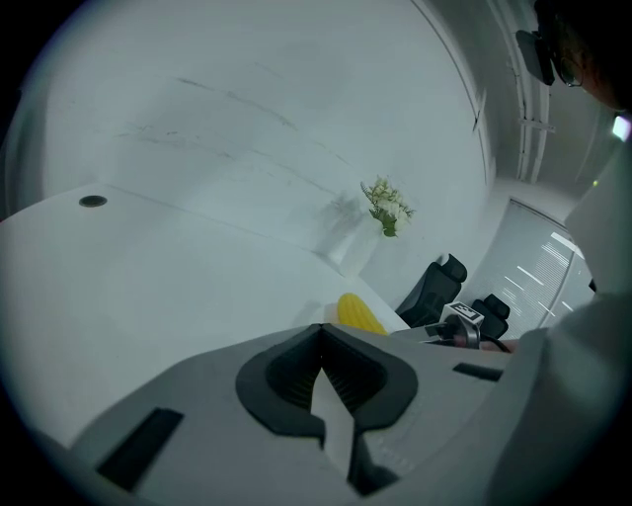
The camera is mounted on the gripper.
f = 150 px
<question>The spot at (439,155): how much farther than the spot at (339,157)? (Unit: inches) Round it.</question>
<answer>6</answer>
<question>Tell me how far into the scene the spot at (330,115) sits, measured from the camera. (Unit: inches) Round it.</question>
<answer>14</answer>
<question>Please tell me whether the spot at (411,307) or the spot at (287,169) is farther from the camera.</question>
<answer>spot at (411,307)</answer>
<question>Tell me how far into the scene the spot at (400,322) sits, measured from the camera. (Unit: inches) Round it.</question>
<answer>15</answer>
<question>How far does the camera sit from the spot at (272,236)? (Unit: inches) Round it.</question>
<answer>18</answer>
